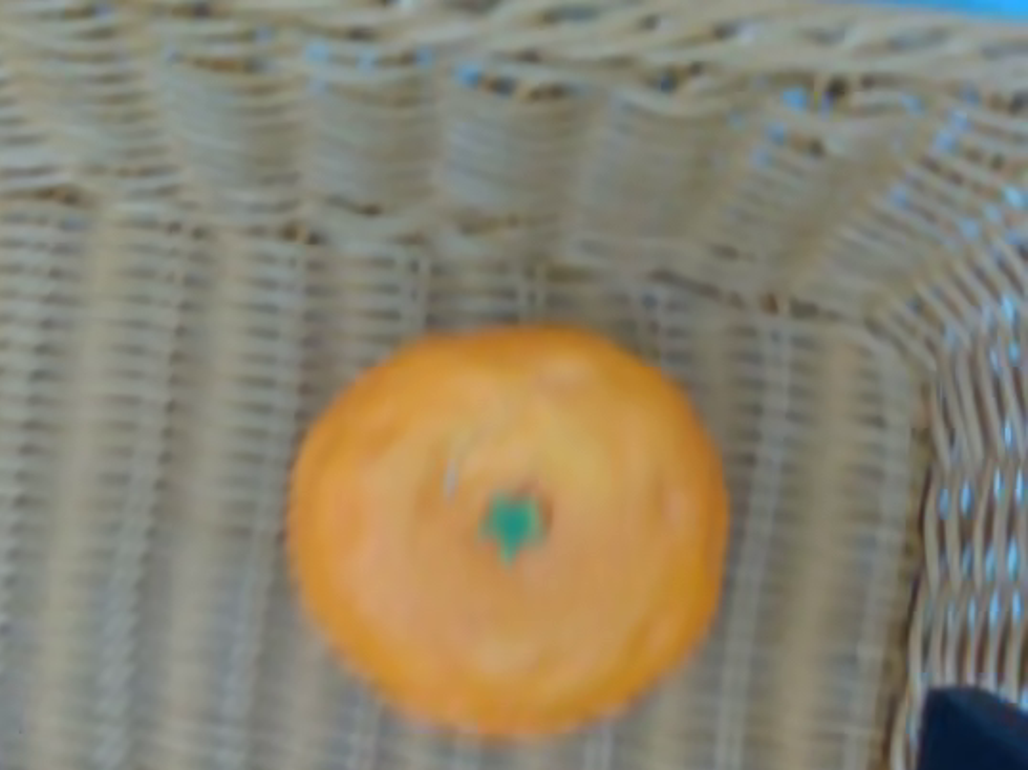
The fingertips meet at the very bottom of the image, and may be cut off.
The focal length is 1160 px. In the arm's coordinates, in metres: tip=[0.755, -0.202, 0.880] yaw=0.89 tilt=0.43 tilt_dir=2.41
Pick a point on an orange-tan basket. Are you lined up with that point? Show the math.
Orange-tan basket: at (113, 234)
Going straight down, the gripper lands at: (411, 654)
Offset right in the picture ~ -0.058 m
Offset up in the picture ~ 0.080 m
Picture right, in the arm's axes = (cos(yaw), sin(yaw)) = (cos(0.89), sin(0.89)) = (0.629, 0.777)
Picture up, in the arm's axes = (-sin(yaw), cos(yaw)) = (-0.777, 0.629)
Move = offset right * picture right + offset up * picture up = -0.058 * (0.629, 0.777) + 0.080 * (-0.777, 0.629) = (-0.099, 0.005) m
Goal = tip + move = (0.755, -0.202) + (-0.099, 0.005) = (0.656, -0.197) m
Distance to move = sqrt((-0.099)**2 + 0.005**2) = 0.099 m
Lined up (within 0.02 m)? 0.099 >= 0.02, so no
